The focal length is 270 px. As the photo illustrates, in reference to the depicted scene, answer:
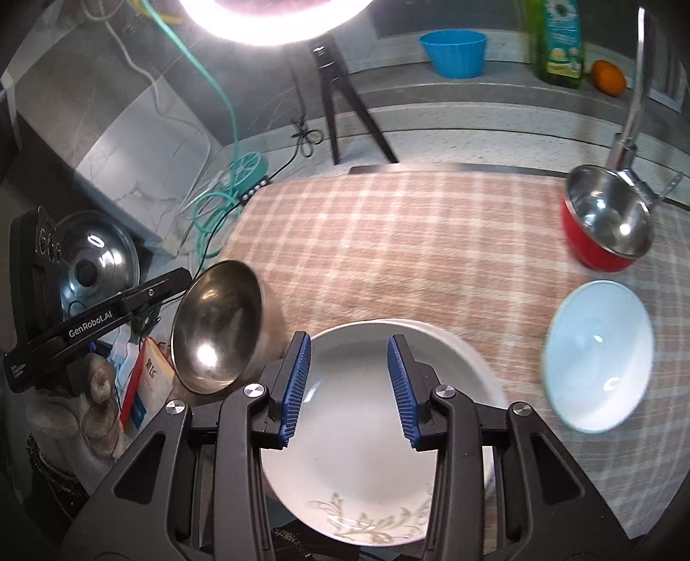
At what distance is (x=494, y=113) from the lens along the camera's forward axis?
31.9cm

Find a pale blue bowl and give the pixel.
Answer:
(599, 362)

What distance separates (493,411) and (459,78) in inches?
17.66

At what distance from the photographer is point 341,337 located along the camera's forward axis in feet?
0.65

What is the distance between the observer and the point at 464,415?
0.06 meters

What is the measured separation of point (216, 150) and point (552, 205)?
715mm

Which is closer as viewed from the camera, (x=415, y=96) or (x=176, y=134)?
(x=415, y=96)

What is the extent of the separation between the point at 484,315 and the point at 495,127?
1.081ft

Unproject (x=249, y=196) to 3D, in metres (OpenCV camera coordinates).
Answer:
(-0.176, -0.140, 0.449)

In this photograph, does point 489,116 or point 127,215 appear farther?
point 127,215

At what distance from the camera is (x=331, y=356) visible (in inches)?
8.13

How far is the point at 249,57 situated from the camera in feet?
1.13

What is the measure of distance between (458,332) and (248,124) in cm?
58.7

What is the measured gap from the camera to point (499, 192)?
0.26 metres

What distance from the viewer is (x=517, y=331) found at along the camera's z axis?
0.635 feet

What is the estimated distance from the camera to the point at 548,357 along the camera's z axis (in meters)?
0.13

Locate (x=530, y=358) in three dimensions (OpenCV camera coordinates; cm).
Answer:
(15.8, 7.3, 17.9)

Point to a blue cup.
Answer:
(453, 52)
